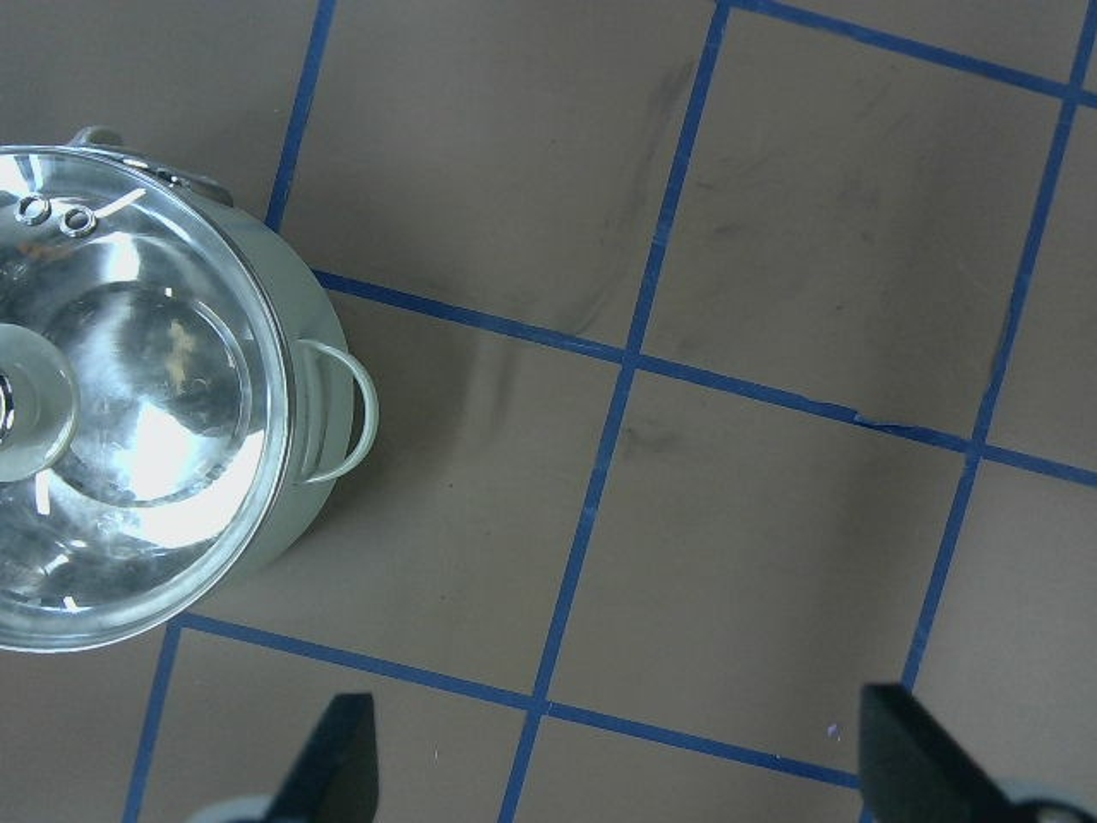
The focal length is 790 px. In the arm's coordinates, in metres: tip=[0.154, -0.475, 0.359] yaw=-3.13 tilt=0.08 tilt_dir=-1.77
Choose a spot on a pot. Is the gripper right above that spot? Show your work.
Pot: at (180, 378)
Spot straight below the gripper: (564, 495)
Gap right in the picture ~ -0.202 m
Gap up in the picture ~ 0.076 m
Picture right, in the arm's axes = (cos(yaw), sin(yaw)) = (cos(-3.13), sin(-3.13)) = (-1.000, -0.012)
Picture up, in the arm's axes = (-sin(yaw), cos(yaw)) = (0.012, -1.000)
Move = gap right * picture right + gap up * picture up = -0.202 * (-1.000, -0.012) + 0.076 * (0.012, -1.000) = (0.203, -0.074) m
Goal = tip + move = (0.154, -0.475) + (0.203, -0.074) = (0.357, -0.549) m
Distance to move = sqrt(0.203**2 + (-0.074)**2) = 0.216 m
Lined up (within 0.02 m)? 0.216 >= 0.02, so no
